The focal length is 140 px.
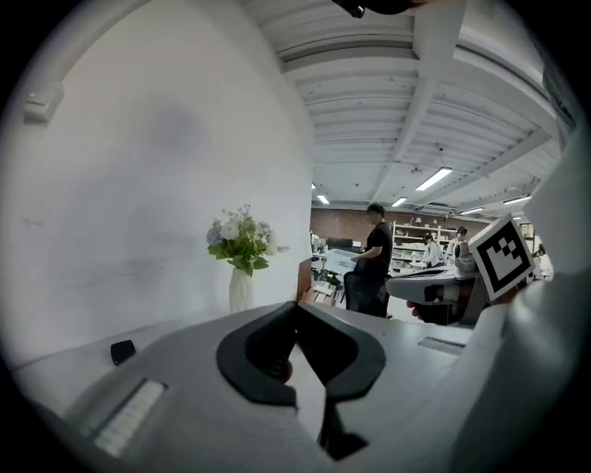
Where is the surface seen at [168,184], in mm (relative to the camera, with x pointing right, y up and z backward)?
(-388, 157, -329)

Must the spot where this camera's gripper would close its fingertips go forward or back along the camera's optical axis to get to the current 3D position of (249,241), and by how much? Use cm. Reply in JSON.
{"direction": "forward", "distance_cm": 20.3}

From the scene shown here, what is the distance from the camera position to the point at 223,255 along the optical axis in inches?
13.35

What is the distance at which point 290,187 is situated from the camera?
1.138 m

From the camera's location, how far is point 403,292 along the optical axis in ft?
0.491

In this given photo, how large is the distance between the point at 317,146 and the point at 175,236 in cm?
257.0

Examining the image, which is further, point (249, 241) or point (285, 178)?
point (285, 178)

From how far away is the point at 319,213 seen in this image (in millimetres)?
5006

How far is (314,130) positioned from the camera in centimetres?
169.3

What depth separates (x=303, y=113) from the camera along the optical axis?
1.269 meters

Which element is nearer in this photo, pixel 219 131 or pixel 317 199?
pixel 219 131

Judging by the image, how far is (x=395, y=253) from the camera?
446.6 cm

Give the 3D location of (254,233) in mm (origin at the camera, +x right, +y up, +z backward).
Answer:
(-89, 4, -306)

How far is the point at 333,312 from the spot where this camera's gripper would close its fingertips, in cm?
3.1

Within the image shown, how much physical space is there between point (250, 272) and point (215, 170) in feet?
1.431

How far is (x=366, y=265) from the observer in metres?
1.316

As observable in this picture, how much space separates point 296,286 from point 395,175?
3.266m

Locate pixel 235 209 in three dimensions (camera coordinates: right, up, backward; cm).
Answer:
(-27.1, 12.1, -61.5)

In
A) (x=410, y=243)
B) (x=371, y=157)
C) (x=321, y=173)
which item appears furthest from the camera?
(x=410, y=243)

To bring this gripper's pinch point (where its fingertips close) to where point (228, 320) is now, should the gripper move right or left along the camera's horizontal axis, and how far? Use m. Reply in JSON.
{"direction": "left", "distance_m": 0.049}

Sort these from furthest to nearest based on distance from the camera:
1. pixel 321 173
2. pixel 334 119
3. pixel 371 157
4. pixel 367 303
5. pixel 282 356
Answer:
pixel 321 173 → pixel 371 157 → pixel 334 119 → pixel 367 303 → pixel 282 356

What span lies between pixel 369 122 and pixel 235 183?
6.517ft

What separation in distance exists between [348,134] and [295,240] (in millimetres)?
1842

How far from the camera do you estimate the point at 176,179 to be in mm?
351

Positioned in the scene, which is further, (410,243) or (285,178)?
(410,243)

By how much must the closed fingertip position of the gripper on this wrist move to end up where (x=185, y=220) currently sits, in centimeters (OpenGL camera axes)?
(-37.6, 10.4, -28.9)

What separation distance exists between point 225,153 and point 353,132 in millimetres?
2051
